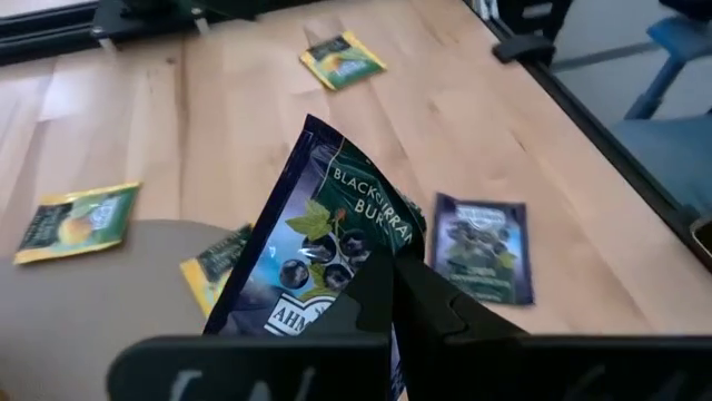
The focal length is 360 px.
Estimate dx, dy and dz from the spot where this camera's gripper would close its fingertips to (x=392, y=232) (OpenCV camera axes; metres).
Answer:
(0.000, -0.011, -0.002)

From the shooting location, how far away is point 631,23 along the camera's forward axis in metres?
1.802

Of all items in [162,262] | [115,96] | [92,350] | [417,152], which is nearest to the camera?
[92,350]

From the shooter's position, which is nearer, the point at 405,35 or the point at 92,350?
the point at 92,350

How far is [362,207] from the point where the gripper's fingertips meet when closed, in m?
0.020

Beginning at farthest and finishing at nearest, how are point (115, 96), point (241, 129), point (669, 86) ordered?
point (669, 86) → point (115, 96) → point (241, 129)

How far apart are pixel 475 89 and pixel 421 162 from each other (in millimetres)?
105

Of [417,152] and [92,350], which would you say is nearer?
[92,350]

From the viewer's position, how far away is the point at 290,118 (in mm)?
329

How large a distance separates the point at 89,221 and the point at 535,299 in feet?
1.049

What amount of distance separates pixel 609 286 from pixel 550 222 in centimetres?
5.4

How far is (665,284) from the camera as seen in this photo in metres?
0.225

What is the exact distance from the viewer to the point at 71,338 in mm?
225

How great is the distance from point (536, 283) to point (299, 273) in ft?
0.592

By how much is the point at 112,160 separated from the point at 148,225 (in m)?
0.089

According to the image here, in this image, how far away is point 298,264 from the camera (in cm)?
11.1

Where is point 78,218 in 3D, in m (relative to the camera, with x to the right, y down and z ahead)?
(-0.213, 0.012, 0.271)

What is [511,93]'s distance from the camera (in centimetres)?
33.3

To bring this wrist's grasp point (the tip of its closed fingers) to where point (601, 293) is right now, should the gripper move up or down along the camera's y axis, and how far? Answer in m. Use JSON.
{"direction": "down", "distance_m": 0.037}

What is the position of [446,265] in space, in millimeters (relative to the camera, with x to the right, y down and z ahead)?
(58, 41, 237)

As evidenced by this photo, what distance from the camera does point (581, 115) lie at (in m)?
0.312

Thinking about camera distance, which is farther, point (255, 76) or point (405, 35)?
point (405, 35)

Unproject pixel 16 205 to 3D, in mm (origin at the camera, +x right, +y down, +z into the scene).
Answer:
(-278, 2, 289)

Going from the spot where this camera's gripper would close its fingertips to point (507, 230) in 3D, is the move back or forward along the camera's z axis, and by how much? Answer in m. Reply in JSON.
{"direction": "forward", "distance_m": 0.138}

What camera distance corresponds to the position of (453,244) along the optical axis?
0.244 metres

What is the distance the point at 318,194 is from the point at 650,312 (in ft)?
0.743

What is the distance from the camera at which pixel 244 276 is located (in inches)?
4.47
